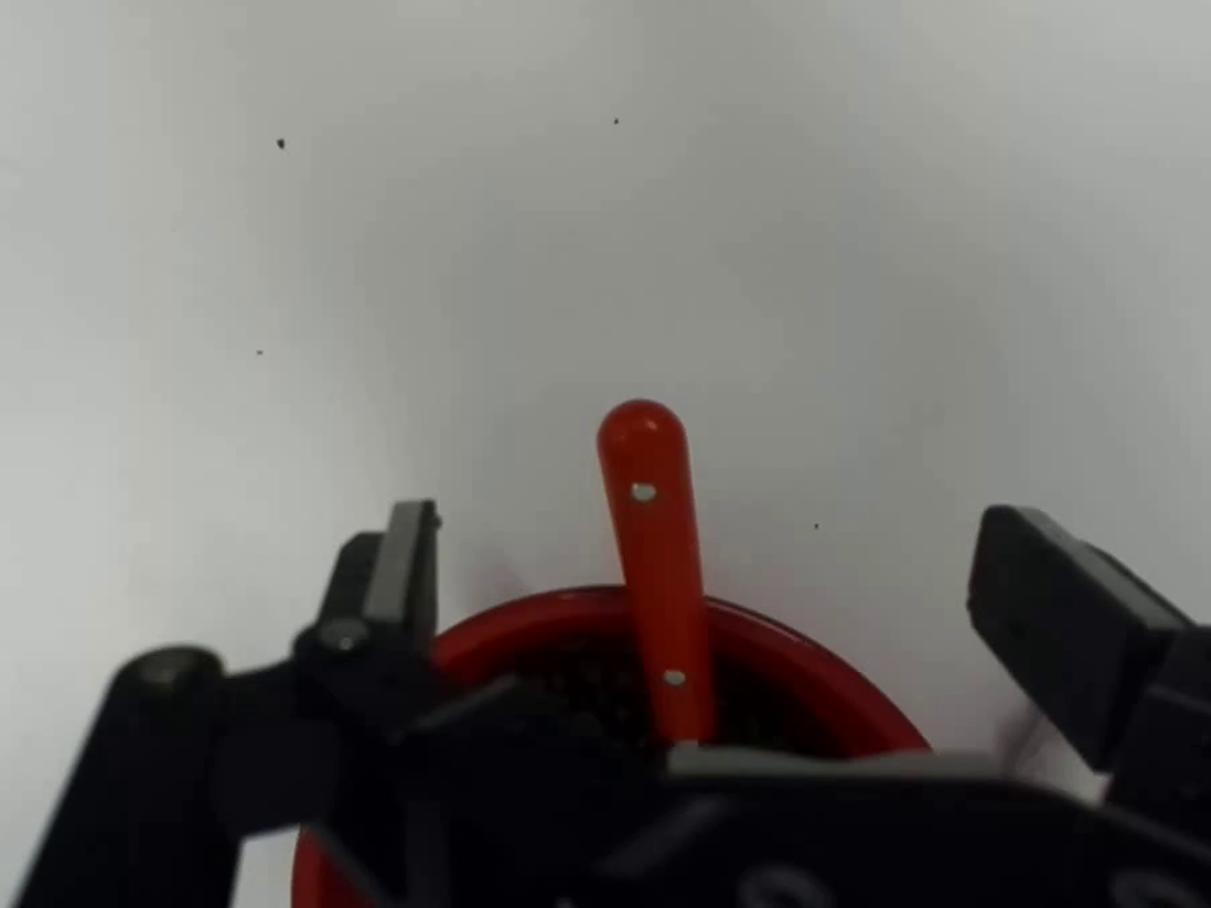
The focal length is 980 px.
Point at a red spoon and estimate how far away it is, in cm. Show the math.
Position in the image: (643, 440)
Opposite edges: (624, 575), (698, 566)
Span in pixels = sqrt((698 - 624)**2 + (575 - 566)**2) = 75 px
Actual span ~ 1.6 cm
Depth = focal length * actual span / span in pixels = 980 * 1.6 / 75 = 20.9 cm
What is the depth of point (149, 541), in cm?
29.9
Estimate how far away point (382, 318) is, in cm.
28.5
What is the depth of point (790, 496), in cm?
27.1
